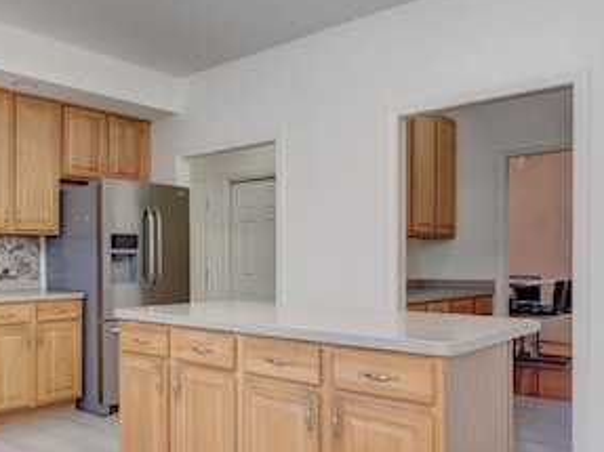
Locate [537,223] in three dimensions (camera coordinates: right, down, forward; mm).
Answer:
(3093, 10, 9166)

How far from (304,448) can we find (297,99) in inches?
108

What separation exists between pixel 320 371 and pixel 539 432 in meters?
2.67

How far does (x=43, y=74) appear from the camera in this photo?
383 cm

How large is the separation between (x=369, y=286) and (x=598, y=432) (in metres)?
1.35

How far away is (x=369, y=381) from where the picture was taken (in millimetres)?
1936

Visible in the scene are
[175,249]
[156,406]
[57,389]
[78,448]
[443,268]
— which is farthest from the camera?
[443,268]

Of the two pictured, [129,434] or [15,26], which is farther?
[15,26]

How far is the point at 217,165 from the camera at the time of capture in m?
5.73

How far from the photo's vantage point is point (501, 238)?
234 inches

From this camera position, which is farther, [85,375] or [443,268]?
[443,268]

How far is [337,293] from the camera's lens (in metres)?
3.99

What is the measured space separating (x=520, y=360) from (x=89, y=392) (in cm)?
449

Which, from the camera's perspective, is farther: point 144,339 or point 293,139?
point 293,139

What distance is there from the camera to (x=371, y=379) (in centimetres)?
193

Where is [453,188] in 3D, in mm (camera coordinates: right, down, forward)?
(1307, -325, 5957)

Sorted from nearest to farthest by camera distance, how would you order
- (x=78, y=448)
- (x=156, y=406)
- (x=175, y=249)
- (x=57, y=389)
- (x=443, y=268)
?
(x=156, y=406) < (x=78, y=448) < (x=57, y=389) < (x=175, y=249) < (x=443, y=268)

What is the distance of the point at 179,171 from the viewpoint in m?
4.91

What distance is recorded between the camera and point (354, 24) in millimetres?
4034

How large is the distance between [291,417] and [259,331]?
12.5 inches

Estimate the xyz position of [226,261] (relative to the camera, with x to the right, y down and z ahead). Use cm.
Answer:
(-75, 35, 575)

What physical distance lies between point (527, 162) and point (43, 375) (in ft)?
24.2

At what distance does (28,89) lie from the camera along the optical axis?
3985 mm
